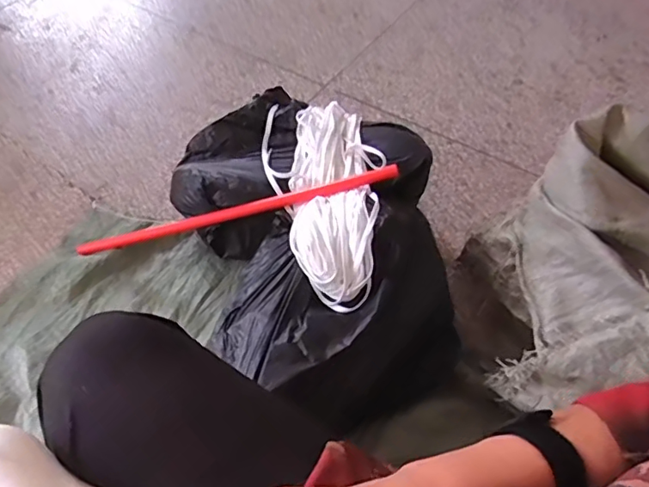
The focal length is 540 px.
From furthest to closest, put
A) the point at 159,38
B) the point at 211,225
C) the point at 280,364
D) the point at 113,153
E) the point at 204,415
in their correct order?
the point at 159,38 → the point at 113,153 → the point at 211,225 → the point at 280,364 → the point at 204,415

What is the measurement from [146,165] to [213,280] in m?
0.360

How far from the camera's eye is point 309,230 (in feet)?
2.651

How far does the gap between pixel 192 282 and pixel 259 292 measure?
244mm

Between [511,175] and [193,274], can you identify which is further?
[511,175]

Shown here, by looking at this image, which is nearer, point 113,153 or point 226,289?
point 226,289

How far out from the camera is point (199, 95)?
1.368m

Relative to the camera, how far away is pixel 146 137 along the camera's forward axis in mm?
1256

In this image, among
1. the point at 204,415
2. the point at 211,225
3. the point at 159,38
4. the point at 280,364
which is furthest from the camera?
the point at 159,38

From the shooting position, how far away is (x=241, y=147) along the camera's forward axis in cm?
106.3

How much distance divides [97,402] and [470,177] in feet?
3.473

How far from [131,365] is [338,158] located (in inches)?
24.44

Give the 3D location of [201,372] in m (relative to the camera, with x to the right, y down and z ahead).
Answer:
(-0.100, 0.105, 0.434)

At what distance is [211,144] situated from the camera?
41.88 inches

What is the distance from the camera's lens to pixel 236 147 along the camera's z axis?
3.488ft

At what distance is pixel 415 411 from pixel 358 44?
1122 millimetres

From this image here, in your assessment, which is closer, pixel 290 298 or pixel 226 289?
pixel 290 298

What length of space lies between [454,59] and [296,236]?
99.9 centimetres

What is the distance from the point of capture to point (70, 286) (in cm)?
96.3

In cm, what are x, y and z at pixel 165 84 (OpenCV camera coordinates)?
(-41.3, -41.1, 138.1)

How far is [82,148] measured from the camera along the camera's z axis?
3.968 feet

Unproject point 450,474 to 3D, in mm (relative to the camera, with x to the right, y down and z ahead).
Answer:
(66, 120, 284)

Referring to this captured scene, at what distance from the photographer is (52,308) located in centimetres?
93.4
